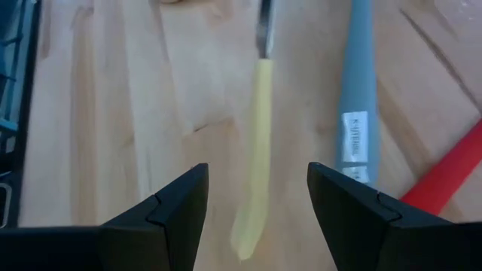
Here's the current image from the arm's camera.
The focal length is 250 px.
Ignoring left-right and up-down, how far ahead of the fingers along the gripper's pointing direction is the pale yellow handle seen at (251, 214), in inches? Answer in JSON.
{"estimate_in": 1.2}
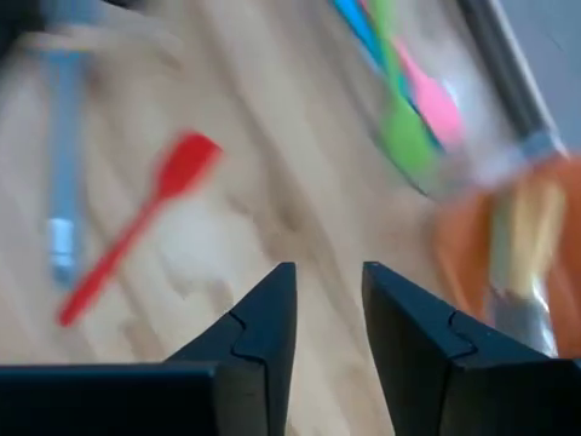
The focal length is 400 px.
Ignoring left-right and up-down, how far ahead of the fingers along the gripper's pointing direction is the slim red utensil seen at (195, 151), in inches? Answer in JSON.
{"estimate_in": 10.1}
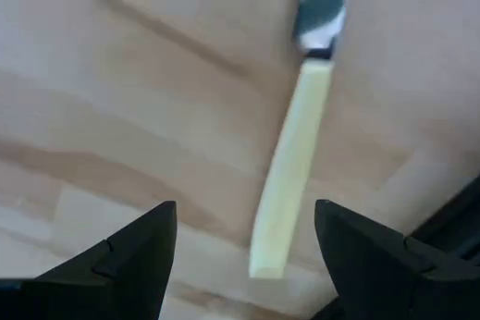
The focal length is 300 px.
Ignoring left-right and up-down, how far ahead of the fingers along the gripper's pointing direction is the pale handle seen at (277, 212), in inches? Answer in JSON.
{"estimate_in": 1.2}
